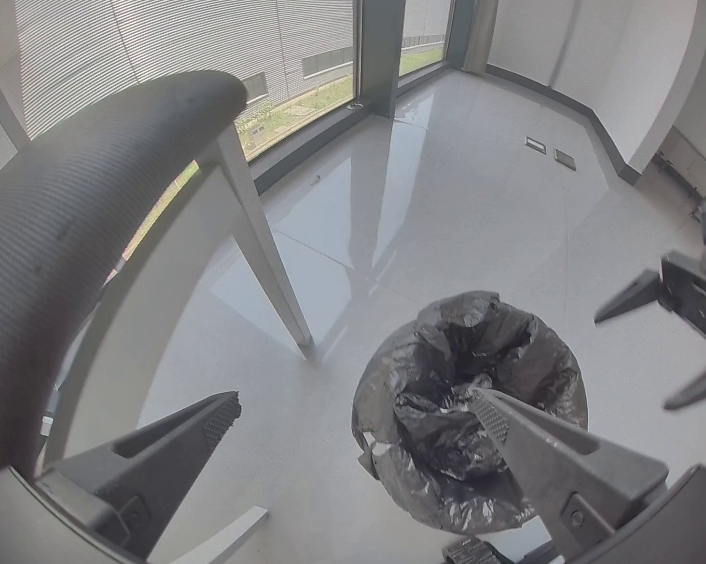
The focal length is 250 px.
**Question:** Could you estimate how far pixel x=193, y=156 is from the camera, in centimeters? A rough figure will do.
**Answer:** The camera is 9cm from pixel x=193, y=156.

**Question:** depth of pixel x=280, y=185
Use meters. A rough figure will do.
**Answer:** Maybe 0.72m.

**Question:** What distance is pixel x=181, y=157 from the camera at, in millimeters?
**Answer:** Pixel x=181, y=157 sits about 84mm away.

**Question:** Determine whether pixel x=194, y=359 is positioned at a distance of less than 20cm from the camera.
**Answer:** Nope.

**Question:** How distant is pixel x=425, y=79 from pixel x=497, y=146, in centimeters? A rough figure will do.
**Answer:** Approximately 87cm.

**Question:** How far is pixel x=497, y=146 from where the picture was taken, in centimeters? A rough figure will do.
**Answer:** The camera is 91cm from pixel x=497, y=146.

